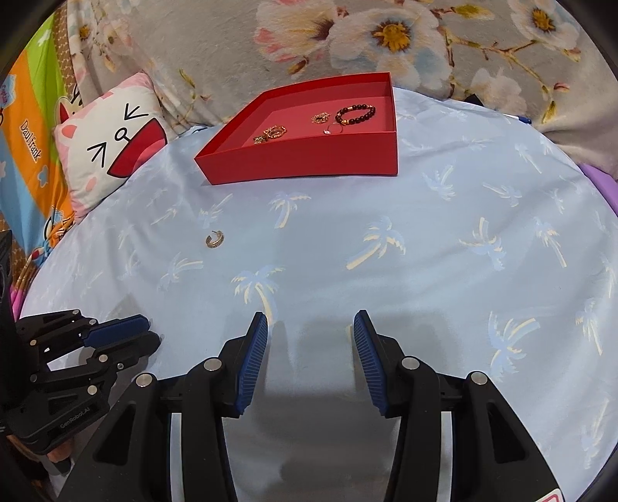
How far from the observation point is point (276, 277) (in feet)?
0.563

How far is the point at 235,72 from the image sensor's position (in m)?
0.397

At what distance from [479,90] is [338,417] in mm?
535

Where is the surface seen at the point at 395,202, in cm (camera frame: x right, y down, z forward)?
(7.6, -5.1, 20.1)

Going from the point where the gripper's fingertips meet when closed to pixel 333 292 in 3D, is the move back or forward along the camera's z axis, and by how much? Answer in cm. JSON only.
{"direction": "forward", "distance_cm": 2.5}

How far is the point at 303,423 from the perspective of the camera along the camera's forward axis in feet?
0.337

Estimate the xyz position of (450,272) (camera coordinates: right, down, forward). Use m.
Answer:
(0.096, 0.009, 0.143)

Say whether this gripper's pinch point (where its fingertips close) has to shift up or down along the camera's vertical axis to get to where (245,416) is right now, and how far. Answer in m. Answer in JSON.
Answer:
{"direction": "down", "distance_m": 0.050}

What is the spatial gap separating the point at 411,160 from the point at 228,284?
226mm

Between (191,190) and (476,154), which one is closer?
(476,154)

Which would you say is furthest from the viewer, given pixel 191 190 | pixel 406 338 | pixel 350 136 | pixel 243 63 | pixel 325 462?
pixel 243 63

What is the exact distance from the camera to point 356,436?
94mm

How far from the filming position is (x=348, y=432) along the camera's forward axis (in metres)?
0.096

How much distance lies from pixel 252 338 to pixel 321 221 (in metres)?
0.129

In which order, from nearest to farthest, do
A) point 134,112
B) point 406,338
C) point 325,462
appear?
point 325,462
point 406,338
point 134,112

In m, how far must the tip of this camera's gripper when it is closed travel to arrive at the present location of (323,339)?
0.013

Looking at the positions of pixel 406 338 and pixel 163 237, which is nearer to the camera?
pixel 406 338

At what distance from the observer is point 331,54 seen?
13.06 inches

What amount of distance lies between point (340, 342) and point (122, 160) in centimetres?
65.0

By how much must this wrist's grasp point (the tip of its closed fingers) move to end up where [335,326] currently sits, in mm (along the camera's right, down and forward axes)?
(14, 3, 9)

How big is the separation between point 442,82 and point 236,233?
0.455 metres

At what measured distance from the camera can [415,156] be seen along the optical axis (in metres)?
0.238

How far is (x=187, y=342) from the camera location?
5.78 inches

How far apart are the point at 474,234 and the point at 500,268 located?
0.121ft

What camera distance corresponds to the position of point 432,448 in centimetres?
4.0

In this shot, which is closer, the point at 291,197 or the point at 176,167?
the point at 291,197

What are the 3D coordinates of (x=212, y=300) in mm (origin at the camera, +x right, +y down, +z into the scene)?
(-74, 30, 168)
